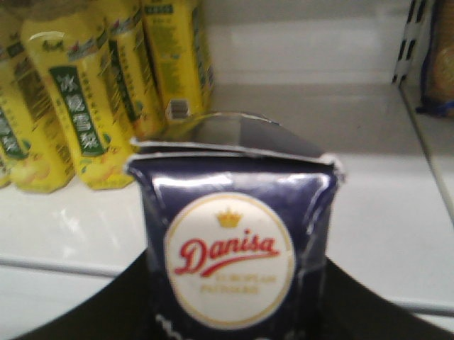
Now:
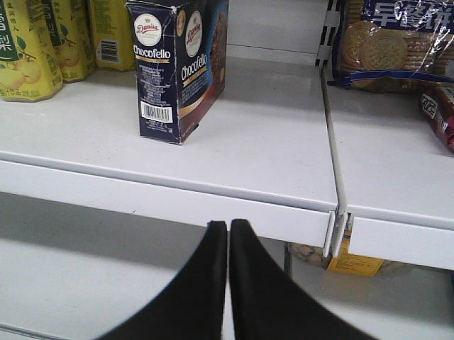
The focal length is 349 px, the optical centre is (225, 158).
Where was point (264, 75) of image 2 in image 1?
[341, 106]
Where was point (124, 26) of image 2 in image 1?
[193, 84]
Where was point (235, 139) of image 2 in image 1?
[341, 213]
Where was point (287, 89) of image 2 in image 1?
[373, 125]
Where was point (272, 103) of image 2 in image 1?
[363, 150]
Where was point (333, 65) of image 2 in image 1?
[422, 90]
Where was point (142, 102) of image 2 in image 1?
hidden
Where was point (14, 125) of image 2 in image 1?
[113, 222]
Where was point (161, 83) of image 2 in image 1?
hidden
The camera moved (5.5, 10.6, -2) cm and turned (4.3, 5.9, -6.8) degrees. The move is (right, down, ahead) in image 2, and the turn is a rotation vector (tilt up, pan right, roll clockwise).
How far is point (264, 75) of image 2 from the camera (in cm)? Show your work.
Match in image 1: (341, 106)
Lens distortion: small
With the camera's turn undone = (341, 106) rotated by (-4.3, -5.9, 6.8) degrees = (305, 145)
Shift in y = 145 - 75 = 70 px
Pixels from centre = 145 - 158 = -13 px
Depth = (focal length × move down - pixels from centre × move ahead) / shift = (349 × 10.6 - (-13) × (-2)) / 70 = (3699.4 - 26) / 70 = 3673.4 / 70 = 52.5 cm
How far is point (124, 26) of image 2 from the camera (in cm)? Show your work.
Match in image 1: (193, 84)
Lens distortion: small
With the camera's turn undone = (193, 84) rotated by (-4.3, -5.9, 6.8) degrees = (165, 105)
Shift in y = 105 - 26 = 79 px
Pixels from centre = 105 - 158 = -53 px
Depth = (focal length × move down - pixels from centre × move ahead) / shift = (349 × 10.6 - (-53) × (-2)) / 79 = (3699.4 - 106) / 79 = 3593.4 / 79 = 45.5 cm
